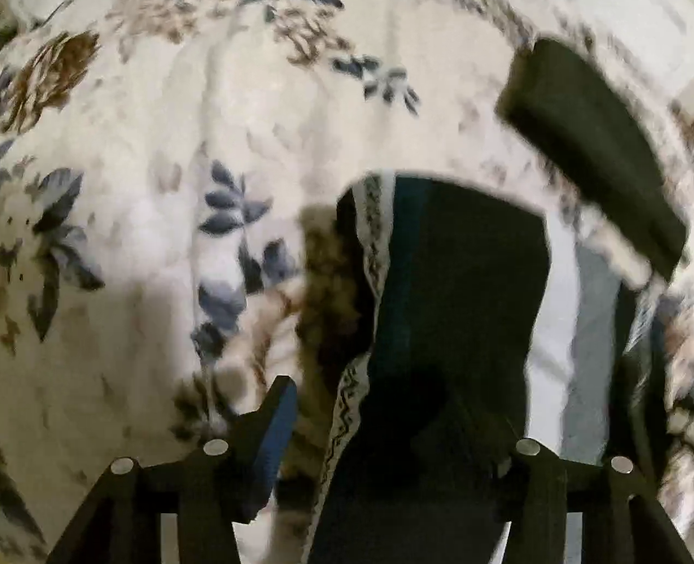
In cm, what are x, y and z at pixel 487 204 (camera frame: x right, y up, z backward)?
(6.8, 3.9, -15.2)

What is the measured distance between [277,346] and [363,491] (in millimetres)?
88

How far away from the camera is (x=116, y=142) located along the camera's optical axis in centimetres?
17.6

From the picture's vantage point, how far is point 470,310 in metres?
0.14

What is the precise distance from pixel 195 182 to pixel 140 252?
0.174 feet

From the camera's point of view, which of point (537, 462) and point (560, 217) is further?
point (560, 217)

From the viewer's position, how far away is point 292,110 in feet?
0.71

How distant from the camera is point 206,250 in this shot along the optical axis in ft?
0.57

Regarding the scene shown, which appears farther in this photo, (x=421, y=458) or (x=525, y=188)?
(x=525, y=188)

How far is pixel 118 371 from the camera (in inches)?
5.74

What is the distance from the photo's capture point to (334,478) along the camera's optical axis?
4.42 inches

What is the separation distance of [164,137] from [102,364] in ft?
0.48

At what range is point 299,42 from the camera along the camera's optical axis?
23.9cm

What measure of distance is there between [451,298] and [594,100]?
14.91 inches

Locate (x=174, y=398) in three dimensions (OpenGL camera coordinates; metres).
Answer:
(-0.091, -0.059, -0.151)

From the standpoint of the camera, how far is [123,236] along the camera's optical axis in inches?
6.44

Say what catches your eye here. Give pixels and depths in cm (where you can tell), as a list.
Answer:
- grey-and-white striped cloth (585, 327)
- folded dark garment (591, 153): 24.9 cm
- floral bedspread (136, 196): 17.2 cm

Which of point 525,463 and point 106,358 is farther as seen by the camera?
point 106,358
